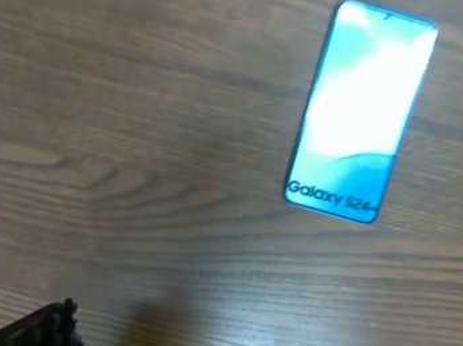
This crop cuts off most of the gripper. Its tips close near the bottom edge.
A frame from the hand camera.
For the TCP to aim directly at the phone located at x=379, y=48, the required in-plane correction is 6.9 cm to the right and 1.5 cm up.
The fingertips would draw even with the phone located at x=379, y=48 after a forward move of 26.1 cm.
